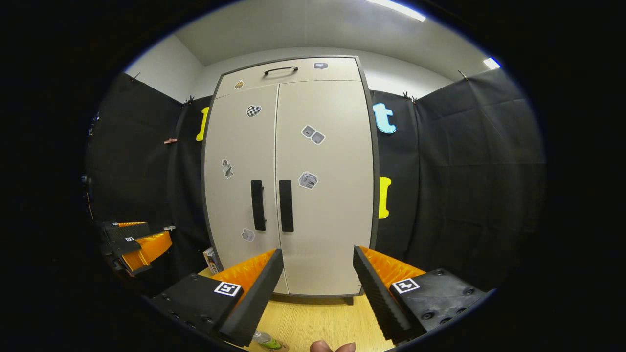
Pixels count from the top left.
1. What's the camera depth reading for point (253, 173)? I need it in centimetres. Number only.
41.4
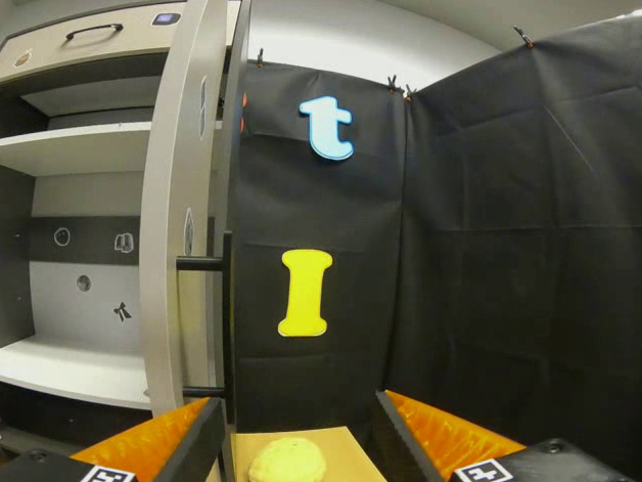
2. What's the camera depth reading for point (285, 218)? I need it in centimetres. Number only.
108.9
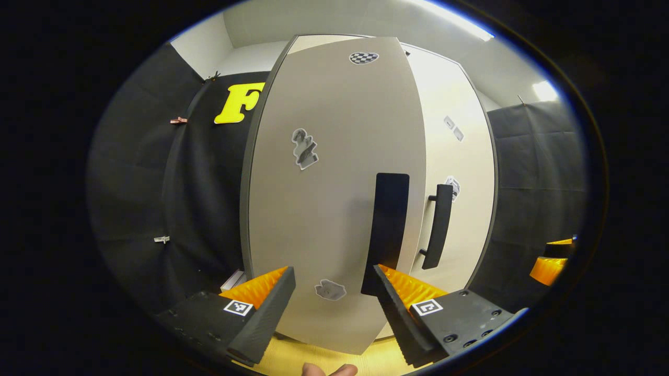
3. What's the camera depth reading for point (413, 280)? I need it in centimetres. Number only.
10.1
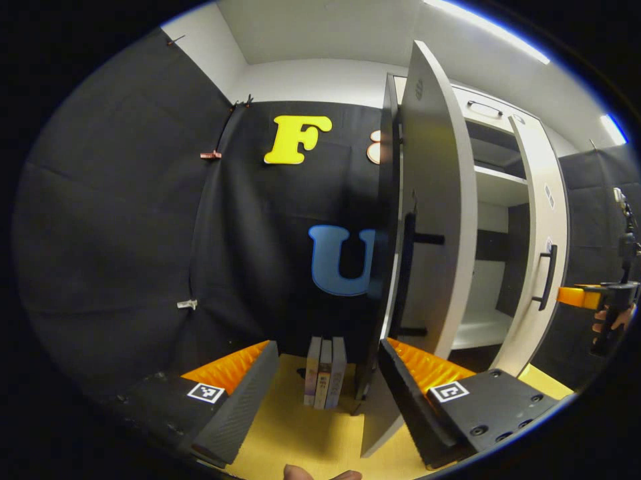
4. What's the camera depth reading for point (270, 241)? I need it in centimetres. Number only.
83.6
